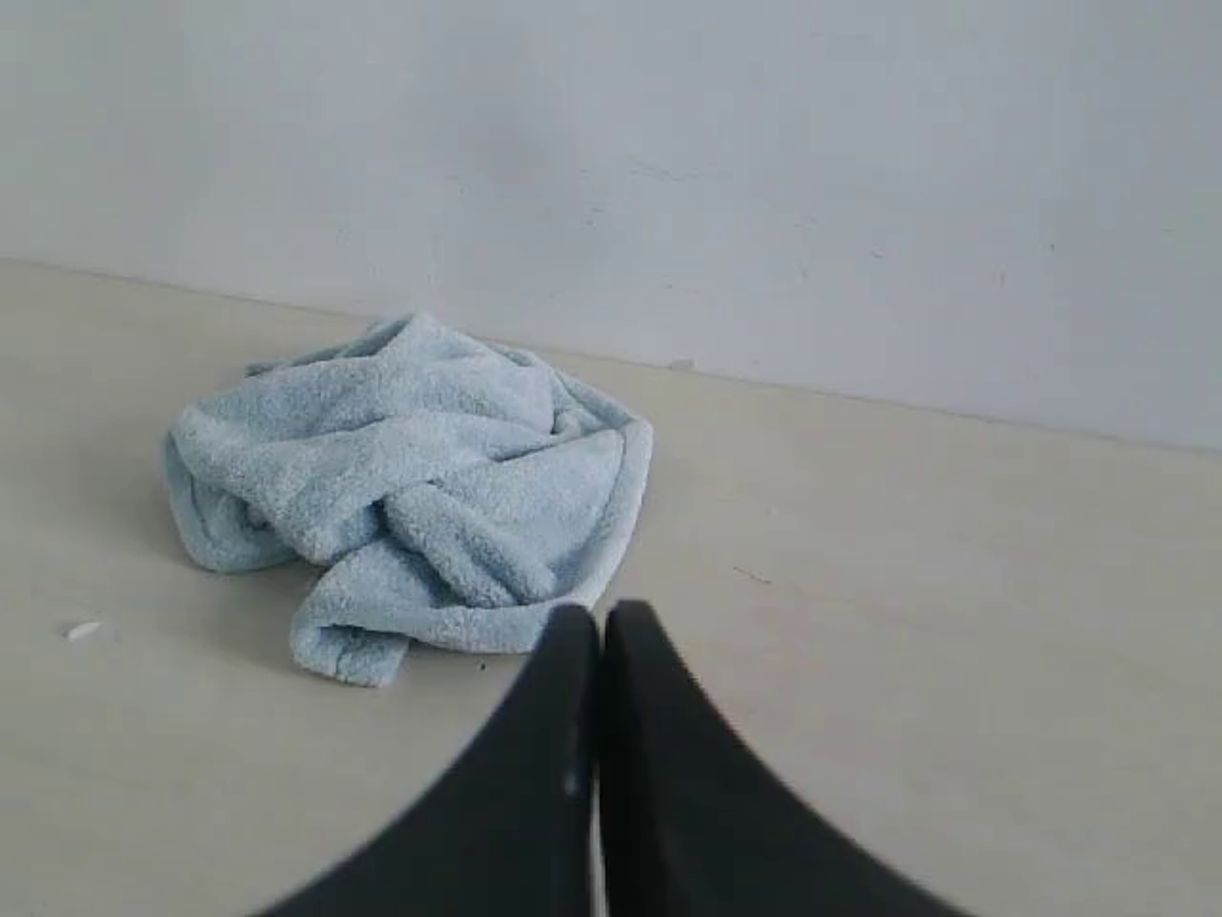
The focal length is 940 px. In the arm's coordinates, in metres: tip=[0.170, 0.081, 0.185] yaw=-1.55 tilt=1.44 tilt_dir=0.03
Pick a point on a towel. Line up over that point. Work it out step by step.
Towel: at (461, 482)
Going straight down, the gripper lands: below the image
Gap right in the image ~ -0.074 m
Gap up in the image ~ 0.313 m
Image right, in the arm's axes = (cos(yaw), sin(yaw)) = (cos(-1.55), sin(-1.55)) = (0.021, -1.000)
Image up, in the arm's axes = (-sin(yaw), cos(yaw)) = (1.000, 0.021)
Move = gap right * image right + gap up * image up = -0.074 * (0.021, -1.000) + 0.313 * (1.000, 0.021) = (0.311, 0.081) m
New position = tip + move = (0.170, 0.081) + (0.311, 0.081) = (0.481, 0.162) m
Distance to move = sqrt(0.311**2 + 0.081**2) = 0.321 m
Already lined up (within 0.02 m)? 0.321 >= 0.02, so no
